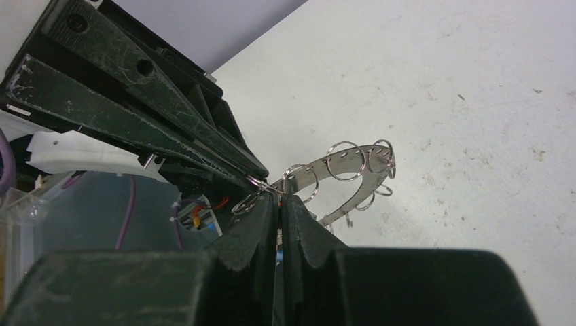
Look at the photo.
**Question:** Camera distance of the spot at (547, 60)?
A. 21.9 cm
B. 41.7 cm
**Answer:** B. 41.7 cm

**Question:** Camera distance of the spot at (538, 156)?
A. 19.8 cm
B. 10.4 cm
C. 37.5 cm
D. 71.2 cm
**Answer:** C. 37.5 cm

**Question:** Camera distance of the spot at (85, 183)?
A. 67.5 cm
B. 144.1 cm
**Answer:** A. 67.5 cm

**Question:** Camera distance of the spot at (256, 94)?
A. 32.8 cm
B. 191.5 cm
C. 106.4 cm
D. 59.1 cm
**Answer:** D. 59.1 cm

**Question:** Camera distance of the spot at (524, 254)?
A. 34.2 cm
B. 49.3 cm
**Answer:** A. 34.2 cm

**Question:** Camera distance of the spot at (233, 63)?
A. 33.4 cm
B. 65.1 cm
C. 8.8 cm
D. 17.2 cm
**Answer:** B. 65.1 cm

